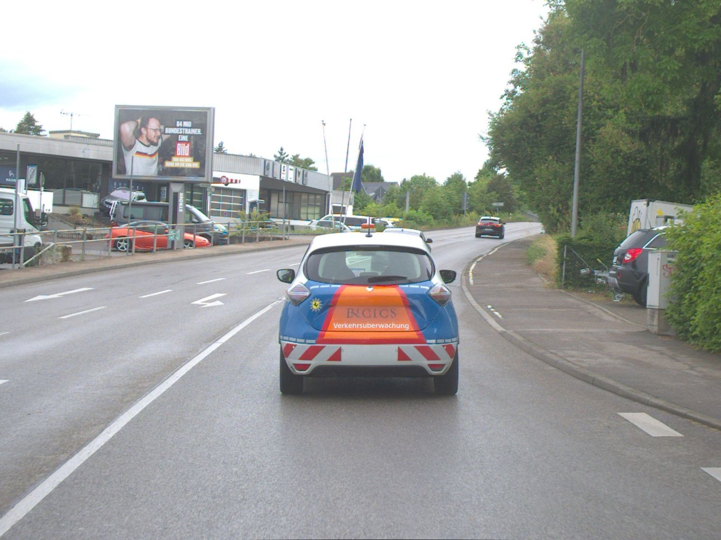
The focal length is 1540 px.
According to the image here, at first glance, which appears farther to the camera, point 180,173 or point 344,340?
point 180,173

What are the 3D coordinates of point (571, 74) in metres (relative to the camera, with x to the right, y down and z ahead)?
(8.55, -7.92, 62.58)

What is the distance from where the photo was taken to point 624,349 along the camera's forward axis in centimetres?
1955

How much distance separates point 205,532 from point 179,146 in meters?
51.0

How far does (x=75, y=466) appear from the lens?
1021 cm

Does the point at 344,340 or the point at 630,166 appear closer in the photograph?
the point at 344,340

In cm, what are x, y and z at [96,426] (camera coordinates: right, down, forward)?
(-211, 125, 1239)

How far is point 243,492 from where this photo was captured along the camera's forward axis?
9.31m

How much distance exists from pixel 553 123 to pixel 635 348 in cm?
4765

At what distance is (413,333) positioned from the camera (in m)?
13.7

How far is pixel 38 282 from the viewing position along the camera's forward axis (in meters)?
33.3

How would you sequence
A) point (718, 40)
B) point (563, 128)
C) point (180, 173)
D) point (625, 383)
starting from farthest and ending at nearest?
point (563, 128), point (180, 173), point (718, 40), point (625, 383)

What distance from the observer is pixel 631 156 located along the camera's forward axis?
191 ft

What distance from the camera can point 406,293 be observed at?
13811 millimetres

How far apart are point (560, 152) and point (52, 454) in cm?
5436

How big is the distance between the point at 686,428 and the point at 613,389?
124 inches

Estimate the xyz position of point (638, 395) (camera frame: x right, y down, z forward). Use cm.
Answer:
(260, 116, 1441)

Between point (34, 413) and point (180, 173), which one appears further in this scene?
point (180, 173)

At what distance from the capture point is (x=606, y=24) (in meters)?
39.0

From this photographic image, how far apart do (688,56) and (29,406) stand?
26.8m

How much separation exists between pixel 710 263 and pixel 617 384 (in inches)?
244

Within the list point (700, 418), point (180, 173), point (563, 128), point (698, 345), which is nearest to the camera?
point (700, 418)

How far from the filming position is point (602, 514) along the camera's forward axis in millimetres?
8602
